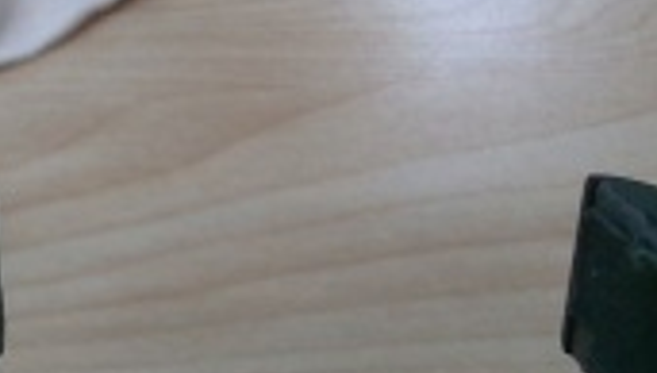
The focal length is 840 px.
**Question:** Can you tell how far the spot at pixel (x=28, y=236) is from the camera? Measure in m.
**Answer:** Around 0.162 meters.

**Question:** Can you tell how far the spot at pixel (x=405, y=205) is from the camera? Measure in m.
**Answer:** Around 0.158 meters.

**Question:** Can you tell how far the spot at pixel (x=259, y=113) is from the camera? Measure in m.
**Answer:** Around 0.178 meters.

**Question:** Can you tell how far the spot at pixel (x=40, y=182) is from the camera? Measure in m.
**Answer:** Around 0.172 meters.

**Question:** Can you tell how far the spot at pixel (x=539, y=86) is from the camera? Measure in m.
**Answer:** Around 0.175 meters.

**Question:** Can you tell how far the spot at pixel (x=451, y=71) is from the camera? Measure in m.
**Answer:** Around 0.180 meters.

